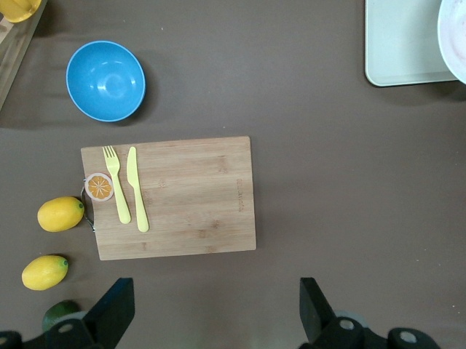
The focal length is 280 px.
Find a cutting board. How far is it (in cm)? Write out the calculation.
Location: (196, 181)
Opposite edges: (92, 203), (253, 193)
Size in pixels = sqrt((253 - 92)**2 + (203 - 193)**2) = 161 px
Physical size ~ 32.3 cm
Distance = focal length * physical size / size in pixels = 280 * 32.3 / 161 = 56.2 cm
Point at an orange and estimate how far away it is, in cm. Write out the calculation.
Location: (97, 185)
Opposite edges: (84, 187), (112, 187)
Size in pixels = 112 - 84 = 28 px
Physical size ~ 5.5 cm
Distance = focal length * physical size / size in pixels = 280 * 5.5 / 28 = 55.0 cm
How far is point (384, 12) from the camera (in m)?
0.525
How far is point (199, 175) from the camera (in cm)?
55.9
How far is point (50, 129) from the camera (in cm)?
54.7
